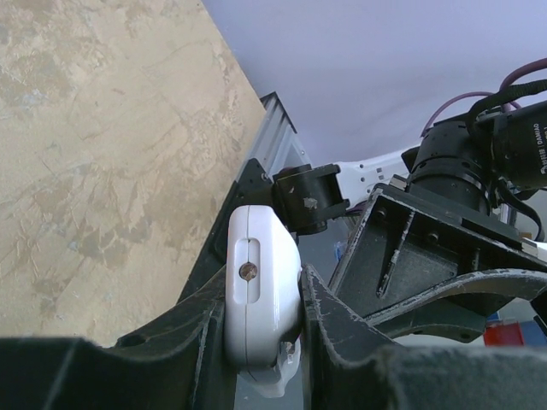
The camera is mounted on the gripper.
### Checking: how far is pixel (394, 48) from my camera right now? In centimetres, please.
64.1 centimetres

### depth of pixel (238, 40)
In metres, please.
0.679 metres

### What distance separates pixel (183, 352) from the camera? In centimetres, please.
6.4 centimetres

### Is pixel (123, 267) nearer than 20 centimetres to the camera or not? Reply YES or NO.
NO

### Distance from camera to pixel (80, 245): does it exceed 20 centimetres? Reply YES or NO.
YES

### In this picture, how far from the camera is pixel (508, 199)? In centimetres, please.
25.7 centimetres

